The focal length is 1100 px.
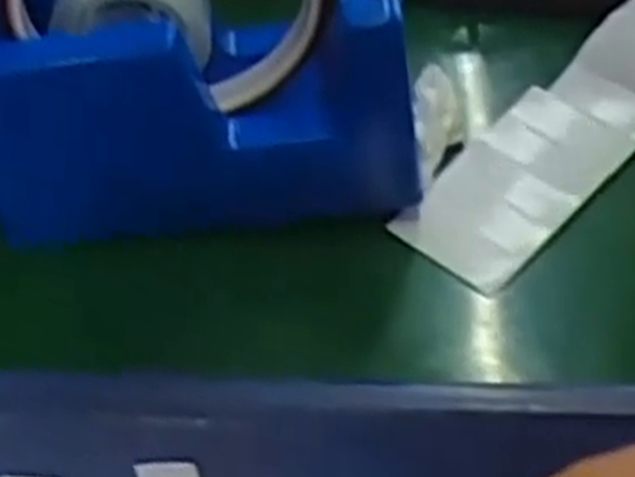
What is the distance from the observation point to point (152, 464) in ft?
0.882

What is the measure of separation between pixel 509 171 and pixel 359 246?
0.052 m

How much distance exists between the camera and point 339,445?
269mm

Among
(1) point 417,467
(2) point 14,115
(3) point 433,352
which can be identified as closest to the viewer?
(1) point 417,467

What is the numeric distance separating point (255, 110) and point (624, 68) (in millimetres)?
126

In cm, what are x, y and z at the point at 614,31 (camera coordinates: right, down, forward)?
(9.8, -6.8, 36.7)

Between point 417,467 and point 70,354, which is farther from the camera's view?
point 70,354

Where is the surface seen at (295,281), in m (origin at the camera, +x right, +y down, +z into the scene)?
(-0.007, 0.014, 0.358)

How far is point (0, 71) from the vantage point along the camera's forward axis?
0.941 feet

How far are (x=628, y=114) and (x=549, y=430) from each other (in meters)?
0.132

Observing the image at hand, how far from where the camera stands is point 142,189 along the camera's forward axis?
32.1 centimetres

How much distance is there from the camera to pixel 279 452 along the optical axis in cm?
27.1

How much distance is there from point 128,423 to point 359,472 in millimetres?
58

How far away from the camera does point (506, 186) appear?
1.119 feet

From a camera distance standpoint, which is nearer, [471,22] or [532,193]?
[532,193]

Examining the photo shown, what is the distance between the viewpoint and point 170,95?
29.3cm

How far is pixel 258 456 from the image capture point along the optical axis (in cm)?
27.1

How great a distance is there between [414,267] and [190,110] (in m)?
0.094

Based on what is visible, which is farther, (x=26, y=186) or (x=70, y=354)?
(x=70, y=354)

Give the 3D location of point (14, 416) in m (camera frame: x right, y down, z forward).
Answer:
(-0.075, 0.044, 0.270)

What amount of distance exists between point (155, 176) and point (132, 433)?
0.080 m

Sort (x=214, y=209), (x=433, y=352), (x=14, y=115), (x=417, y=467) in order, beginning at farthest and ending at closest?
(x=433, y=352) → (x=214, y=209) → (x=14, y=115) → (x=417, y=467)

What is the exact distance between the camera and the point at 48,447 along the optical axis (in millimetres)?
272
